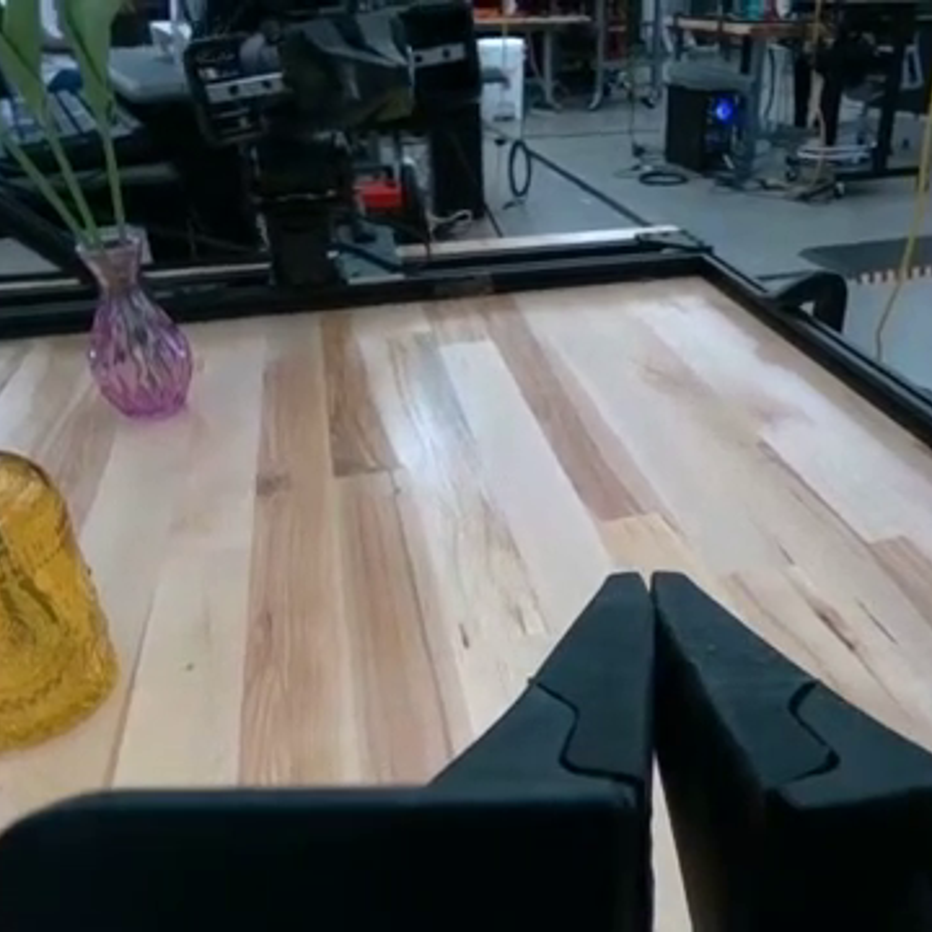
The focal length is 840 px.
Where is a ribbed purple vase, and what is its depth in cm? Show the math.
Position in the image: (138, 343)
Opposite edges: (91, 244), (164, 415)
Span in pixels = sqrt((164 - 91)^2 + (415 - 244)^2) = 186 px
Real span ≈ 11.4 cm
Distance = focal length * real span / span in pixels = 840 * 11.4 / 186 = 51.5 cm
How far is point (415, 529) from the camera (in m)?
0.445
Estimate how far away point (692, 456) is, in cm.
51.2
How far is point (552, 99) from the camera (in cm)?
589.6
